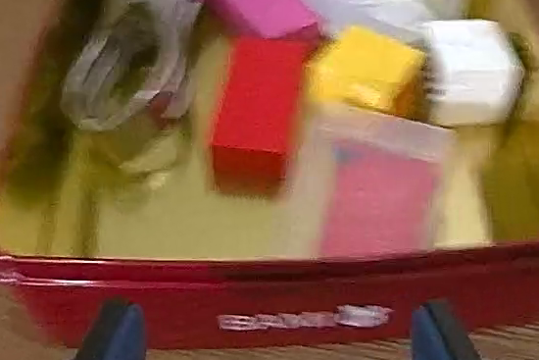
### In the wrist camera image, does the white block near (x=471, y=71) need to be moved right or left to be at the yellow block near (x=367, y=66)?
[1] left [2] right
[1]

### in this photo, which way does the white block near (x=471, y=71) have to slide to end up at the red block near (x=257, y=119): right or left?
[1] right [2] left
[2]

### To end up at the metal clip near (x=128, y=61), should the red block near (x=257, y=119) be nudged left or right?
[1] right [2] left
[2]

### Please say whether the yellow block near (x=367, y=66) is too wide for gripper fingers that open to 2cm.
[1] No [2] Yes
[2]

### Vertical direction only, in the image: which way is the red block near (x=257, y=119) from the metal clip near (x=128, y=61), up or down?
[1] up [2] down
[2]

